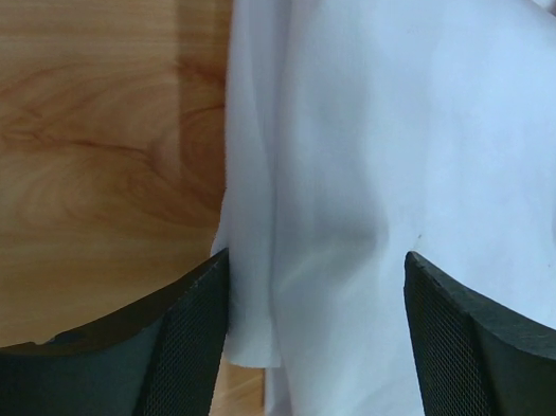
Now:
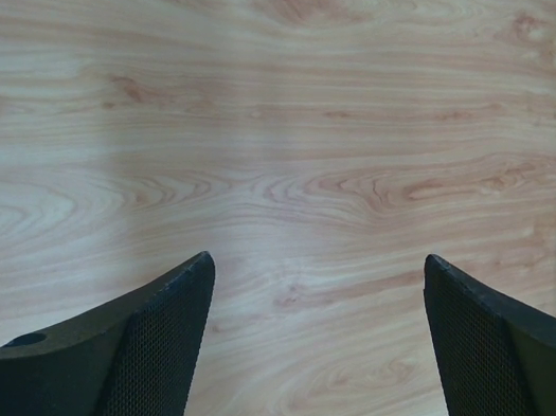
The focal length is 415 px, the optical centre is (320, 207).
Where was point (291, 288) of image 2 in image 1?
out of view
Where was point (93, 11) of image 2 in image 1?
out of view
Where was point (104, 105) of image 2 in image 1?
out of view
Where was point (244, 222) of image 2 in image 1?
out of view
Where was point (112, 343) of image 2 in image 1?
on the gripper
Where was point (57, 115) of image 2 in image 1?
out of view
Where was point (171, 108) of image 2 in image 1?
out of view
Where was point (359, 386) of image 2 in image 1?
out of view
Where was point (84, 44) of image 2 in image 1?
out of view
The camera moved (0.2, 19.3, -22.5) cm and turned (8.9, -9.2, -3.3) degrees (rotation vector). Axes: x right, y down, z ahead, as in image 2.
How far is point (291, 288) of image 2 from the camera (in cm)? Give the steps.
In image 1: out of view, so can't triangulate
Depth ≈ 39.1 cm
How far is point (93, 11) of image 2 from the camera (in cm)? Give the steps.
In image 1: out of view, so can't triangulate
Depth ≈ 30.2 cm
